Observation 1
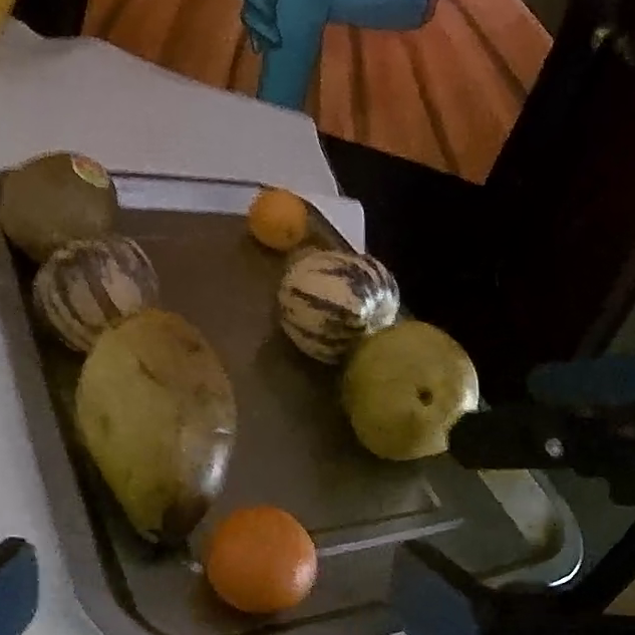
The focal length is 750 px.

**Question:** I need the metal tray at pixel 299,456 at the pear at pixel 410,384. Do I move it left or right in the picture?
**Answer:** Right.

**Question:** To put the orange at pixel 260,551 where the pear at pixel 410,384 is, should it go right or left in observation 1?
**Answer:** Right.

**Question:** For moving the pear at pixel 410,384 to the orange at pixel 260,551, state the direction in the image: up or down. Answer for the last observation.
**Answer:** Down.

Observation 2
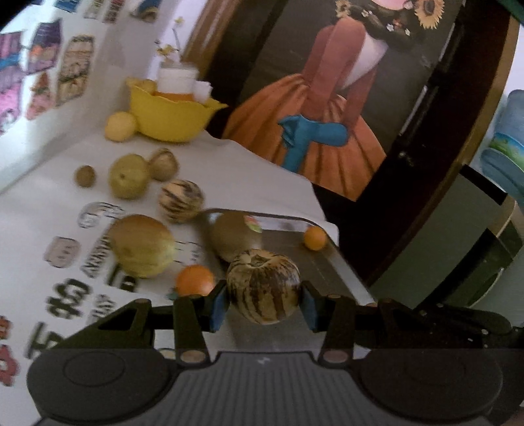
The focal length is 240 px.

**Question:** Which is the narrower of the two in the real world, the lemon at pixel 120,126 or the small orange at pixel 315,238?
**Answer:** The small orange.

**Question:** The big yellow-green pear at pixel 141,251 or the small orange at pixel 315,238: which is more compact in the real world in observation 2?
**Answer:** The small orange.

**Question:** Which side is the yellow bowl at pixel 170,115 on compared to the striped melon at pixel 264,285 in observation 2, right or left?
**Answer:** Left.

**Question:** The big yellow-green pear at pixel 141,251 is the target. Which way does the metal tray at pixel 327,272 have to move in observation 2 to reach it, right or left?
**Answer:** Left.

